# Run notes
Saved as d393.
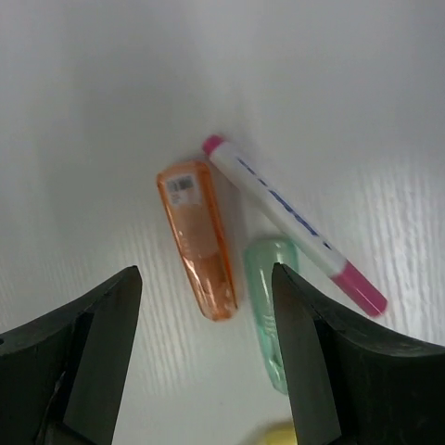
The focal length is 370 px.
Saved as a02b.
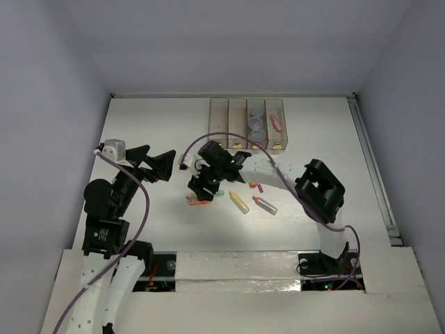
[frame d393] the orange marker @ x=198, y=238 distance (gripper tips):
4.1 cm.
